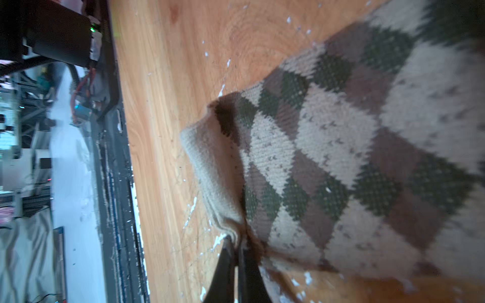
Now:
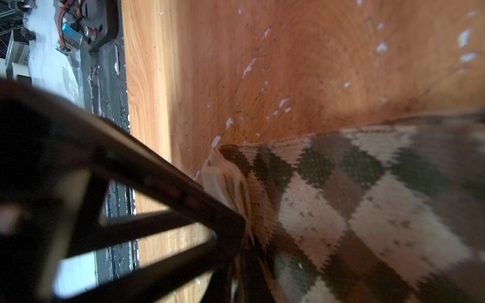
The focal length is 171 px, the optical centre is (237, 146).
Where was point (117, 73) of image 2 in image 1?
[120, 131]
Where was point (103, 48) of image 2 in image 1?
[108, 115]
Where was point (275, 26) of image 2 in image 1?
[233, 56]
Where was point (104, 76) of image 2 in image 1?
[109, 137]
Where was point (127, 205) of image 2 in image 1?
[137, 257]
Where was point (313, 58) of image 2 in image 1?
[267, 70]
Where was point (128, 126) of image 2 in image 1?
[132, 176]
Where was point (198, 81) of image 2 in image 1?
[183, 116]
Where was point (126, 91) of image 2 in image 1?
[128, 144]
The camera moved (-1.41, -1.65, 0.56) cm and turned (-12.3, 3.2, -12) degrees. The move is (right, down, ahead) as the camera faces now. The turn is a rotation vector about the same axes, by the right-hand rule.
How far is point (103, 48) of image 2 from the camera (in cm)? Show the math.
Match in image 1: (108, 115)
Lens distortion: small, but non-square pixels can throw off triangulation
Depth by eye ≈ 20.3 cm
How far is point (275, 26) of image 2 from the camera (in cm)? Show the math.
Match in image 1: (233, 56)
Lens distortion: small, but non-square pixels can throw off triangulation
Depth by eye ≈ 8.9 cm
